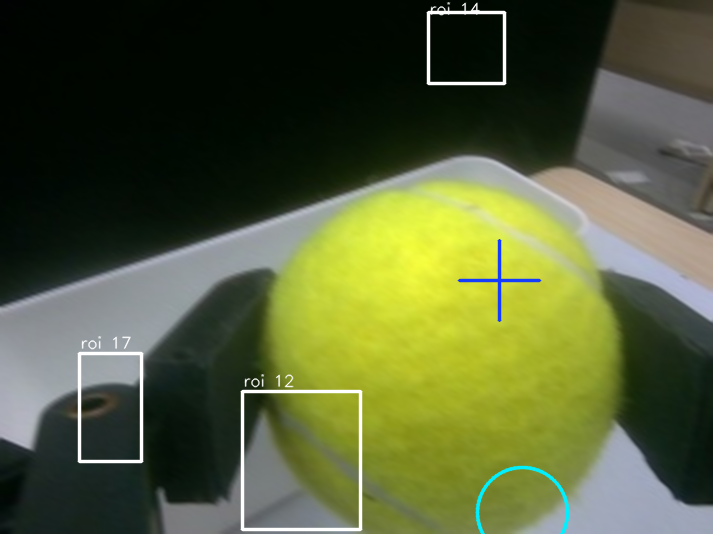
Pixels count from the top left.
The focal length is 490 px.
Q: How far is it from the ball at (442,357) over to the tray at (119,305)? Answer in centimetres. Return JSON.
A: {"value_cm": 20.7}
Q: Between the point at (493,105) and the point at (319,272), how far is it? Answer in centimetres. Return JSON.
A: {"value_cm": 143.7}
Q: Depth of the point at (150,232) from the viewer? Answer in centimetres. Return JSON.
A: {"value_cm": 112.6}
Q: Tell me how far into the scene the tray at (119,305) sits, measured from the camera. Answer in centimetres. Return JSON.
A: {"value_cm": 23.4}
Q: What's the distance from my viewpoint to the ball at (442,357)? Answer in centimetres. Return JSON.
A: {"value_cm": 6.7}
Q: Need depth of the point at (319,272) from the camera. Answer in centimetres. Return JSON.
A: {"value_cm": 7.9}
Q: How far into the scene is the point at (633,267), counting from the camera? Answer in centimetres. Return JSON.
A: {"value_cm": 34.2}
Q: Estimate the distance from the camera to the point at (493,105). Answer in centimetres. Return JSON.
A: {"value_cm": 137.6}
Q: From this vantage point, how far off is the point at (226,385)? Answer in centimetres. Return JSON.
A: {"value_cm": 7.0}
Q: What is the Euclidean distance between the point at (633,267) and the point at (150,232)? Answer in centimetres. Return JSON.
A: {"value_cm": 103.2}
